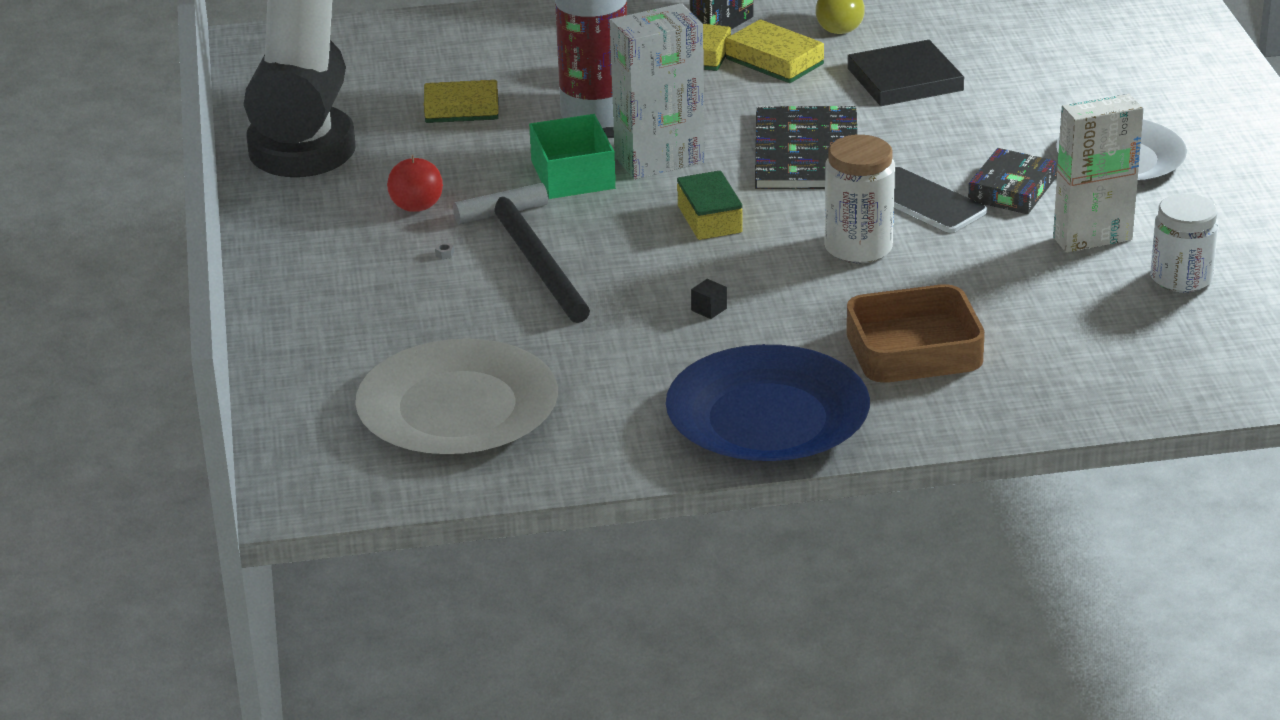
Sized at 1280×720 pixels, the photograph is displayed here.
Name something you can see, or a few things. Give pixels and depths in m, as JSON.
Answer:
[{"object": "cube", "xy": [709, 298], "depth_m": 3.072}, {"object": "box", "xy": [1097, 172], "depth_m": 3.133}]

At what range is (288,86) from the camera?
3312 mm

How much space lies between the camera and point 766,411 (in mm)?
2928

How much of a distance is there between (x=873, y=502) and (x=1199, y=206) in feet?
3.42

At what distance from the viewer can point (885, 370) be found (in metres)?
2.96

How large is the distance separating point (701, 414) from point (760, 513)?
1.09 m

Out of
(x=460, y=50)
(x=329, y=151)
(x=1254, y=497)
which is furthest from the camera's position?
(x=1254, y=497)

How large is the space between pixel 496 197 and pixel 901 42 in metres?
0.66

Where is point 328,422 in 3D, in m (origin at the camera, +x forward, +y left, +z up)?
(2.940, 0.331, -0.066)

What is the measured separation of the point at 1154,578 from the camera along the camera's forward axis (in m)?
3.84

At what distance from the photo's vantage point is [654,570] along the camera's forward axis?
388.8 cm

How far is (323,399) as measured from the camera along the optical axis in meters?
2.98

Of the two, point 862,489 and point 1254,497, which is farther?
point 1254,497

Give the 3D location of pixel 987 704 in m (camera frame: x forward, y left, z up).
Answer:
(3.634, -0.456, -0.452)

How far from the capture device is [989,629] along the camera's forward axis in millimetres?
3761

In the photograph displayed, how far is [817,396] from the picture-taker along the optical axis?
2947 mm

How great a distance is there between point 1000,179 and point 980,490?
854 millimetres

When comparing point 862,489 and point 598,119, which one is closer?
point 862,489
